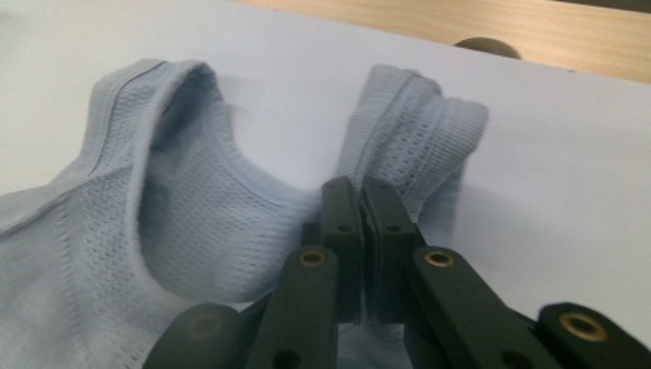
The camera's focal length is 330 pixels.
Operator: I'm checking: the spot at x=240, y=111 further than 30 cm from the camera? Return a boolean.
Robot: False
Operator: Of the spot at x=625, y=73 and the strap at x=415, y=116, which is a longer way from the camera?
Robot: The spot at x=625, y=73
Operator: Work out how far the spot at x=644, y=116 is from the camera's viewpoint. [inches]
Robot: Around 6.8 in
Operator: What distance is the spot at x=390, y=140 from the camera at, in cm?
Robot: Around 11.7 cm
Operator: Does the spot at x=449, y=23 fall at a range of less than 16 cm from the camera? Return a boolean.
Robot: False
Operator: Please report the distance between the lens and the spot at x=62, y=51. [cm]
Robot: Around 24.6 cm
